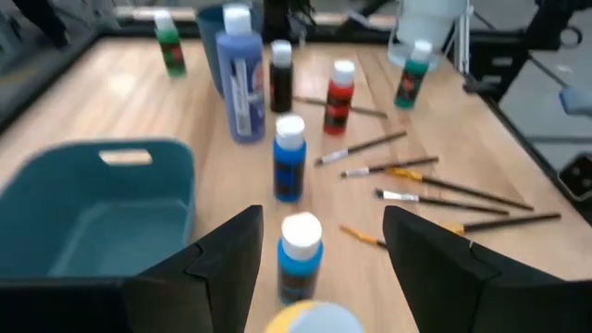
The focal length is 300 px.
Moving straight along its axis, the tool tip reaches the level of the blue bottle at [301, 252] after 6.9 cm.
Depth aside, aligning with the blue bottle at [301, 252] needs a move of 0.9 cm left and 6.3 cm down.
